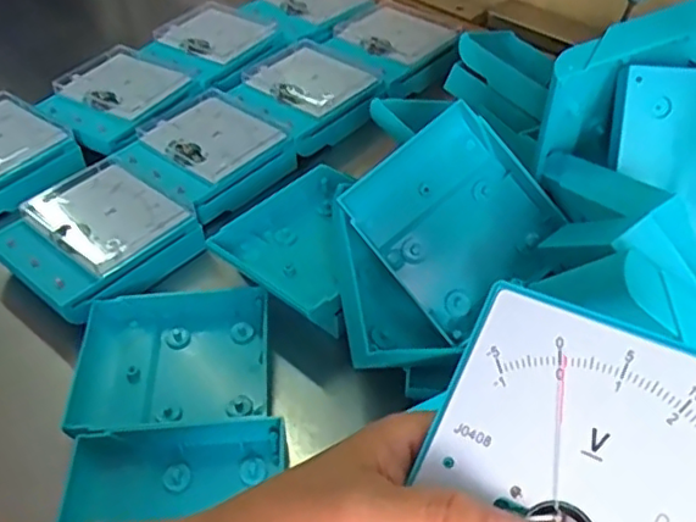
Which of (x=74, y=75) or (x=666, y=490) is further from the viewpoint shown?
(x=74, y=75)

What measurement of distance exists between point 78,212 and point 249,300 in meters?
0.149

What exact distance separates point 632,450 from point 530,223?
0.244 metres

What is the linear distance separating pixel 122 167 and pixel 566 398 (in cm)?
41.8

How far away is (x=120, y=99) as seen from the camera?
60.7 centimetres

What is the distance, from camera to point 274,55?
67.5 cm

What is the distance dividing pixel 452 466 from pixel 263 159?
37.4 cm

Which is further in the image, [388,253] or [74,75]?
[74,75]

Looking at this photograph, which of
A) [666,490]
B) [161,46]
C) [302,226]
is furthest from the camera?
[161,46]

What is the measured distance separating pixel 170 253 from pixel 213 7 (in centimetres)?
32.8

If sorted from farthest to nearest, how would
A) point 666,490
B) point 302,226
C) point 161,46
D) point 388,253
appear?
1. point 161,46
2. point 302,226
3. point 388,253
4. point 666,490

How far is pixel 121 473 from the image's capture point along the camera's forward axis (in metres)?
0.400

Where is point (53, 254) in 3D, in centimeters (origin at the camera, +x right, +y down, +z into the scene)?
(-20.2, -0.5, 48.5)

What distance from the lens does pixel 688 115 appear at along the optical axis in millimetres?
383

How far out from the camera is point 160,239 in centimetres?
49.3

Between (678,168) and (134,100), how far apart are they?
0.437 meters

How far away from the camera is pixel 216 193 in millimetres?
534

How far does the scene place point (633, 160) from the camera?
38.6 cm

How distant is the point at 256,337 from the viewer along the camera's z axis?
0.463 metres

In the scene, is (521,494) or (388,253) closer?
(521,494)

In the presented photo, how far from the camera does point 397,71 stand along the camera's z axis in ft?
2.081

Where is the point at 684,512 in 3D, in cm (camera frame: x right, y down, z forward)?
(9.6, 7.1, 20.1)

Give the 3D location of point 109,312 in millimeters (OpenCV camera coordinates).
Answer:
(-157, 34, 466)
